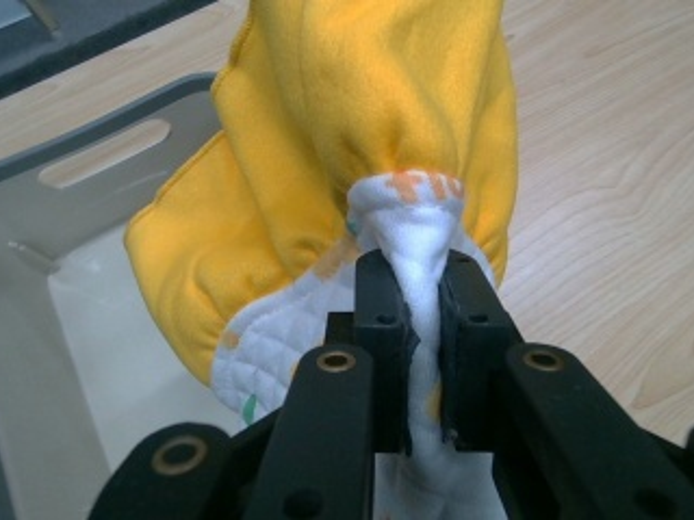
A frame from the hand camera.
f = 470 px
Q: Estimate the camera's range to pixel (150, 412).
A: about 29.7 cm
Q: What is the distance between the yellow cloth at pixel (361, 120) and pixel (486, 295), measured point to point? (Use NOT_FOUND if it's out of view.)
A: about 4.3 cm
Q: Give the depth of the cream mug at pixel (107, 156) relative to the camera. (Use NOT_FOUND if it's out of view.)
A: NOT_FOUND
